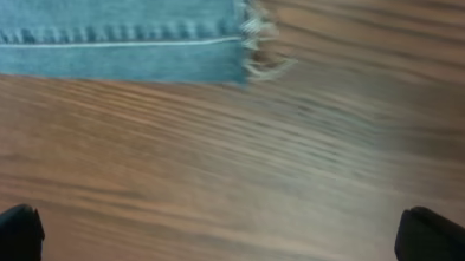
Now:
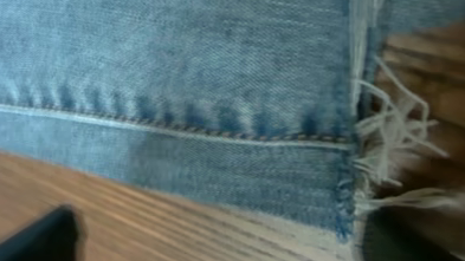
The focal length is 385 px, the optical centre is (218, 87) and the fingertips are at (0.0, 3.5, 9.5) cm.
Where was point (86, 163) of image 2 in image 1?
[104, 73]
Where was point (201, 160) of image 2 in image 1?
[171, 57]
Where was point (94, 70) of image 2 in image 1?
[109, 14]
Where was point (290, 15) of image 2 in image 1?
out of view
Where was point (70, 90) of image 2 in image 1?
[93, 28]
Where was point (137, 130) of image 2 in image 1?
[135, 46]
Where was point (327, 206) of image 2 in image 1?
[233, 69]
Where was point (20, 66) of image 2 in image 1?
[62, 18]
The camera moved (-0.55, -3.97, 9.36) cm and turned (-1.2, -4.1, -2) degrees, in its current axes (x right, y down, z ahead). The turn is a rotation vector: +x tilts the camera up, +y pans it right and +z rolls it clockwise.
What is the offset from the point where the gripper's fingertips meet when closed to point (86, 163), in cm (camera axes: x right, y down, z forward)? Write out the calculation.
Match in image 1: (104, 73)
Lens distortion: small
Corrected for the turn = (104, 73) rotated by (1.2, 4.1, 2) degrees = (134, 62)
Parallax in y = 62 - 163 = -101 px
Pixels from centre = 62 - 87 = -25 px
Depth = (focal length * move down - pixels from centre * move ahead) / parallax = (385 * (-3.97) - (-25) * 9.36) / (-101) = (-1528.45 - (-234)) / (-101) = -1294.45 / (-101) = 12.8 cm
Right of the camera = (x - centre x) * depth / focal length = (86 - 218) * 12.8 / 385 = -4.4 cm
Down from the camera = (y - centre y) * depth / focal length = (163 - 87) * 12.8 / 385 = 2.5 cm
Offset = (right, down, depth) - fingertips = (-4.4, 2.5, 12.8) - (0.0, 3.5, 9.5) = (-4.4, -1.0, 3.3) cm
Between the fingers? no
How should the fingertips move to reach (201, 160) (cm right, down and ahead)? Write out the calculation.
Match in image 1: (171, 57)
Lens distortion: small
Corrected for the turn = (171, 57) rotated by (1.2, 4.1, 2) degrees = (200, 48)
Parallax in y = 48 - 160 = -112 px
Pixels from centre = 48 - 87 = -39 px
Depth = (focal length * move down - pixels from centre * move ahead) / parallax = (385 * (-3.97) - (-39) * 9.36) / (-112) = (-1528.45 - (-365.04)) / (-112) = -1163.41 / (-112) = 10.4 cm
Right of the camera = (x - centre x) * depth / focal length = (201 - 218) * 10.4 / 385 = -0.5 cm
Down from the camera = (y - centre y) * depth / focal length = (160 - 87) * 10.4 / 385 = 2.0 cm
Offset = (right, down, depth) - fingertips = (-0.5, 2.0, 10.4) - (0.0, 3.5, 9.5) = (-0.5, -1.5, 0.9) cm
Between the fingers? maybe
